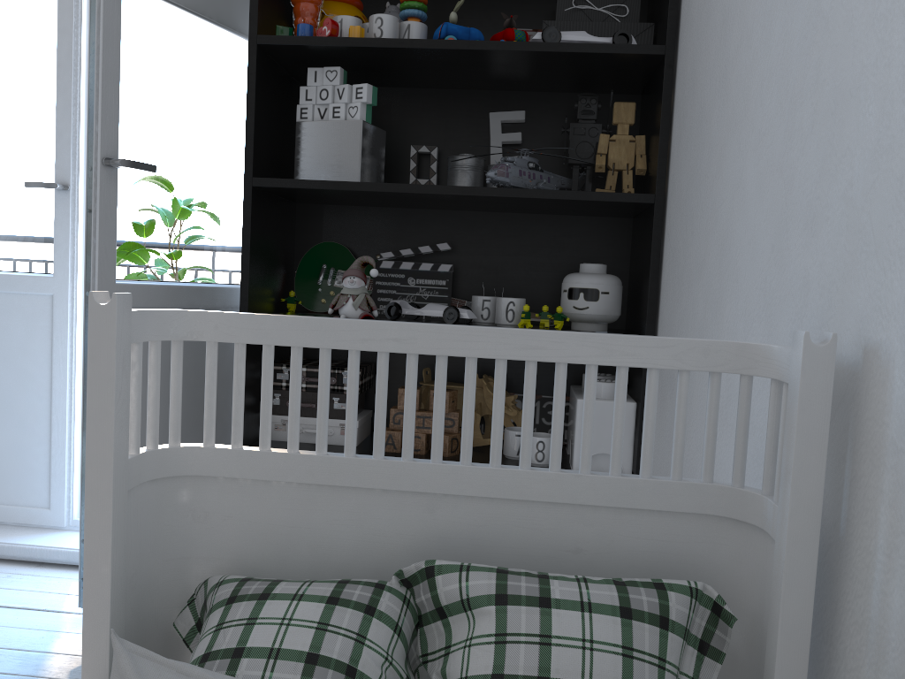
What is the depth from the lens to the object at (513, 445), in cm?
182.7
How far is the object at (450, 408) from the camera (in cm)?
194.8
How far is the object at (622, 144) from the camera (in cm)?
178.0
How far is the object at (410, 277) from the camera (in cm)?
197.1
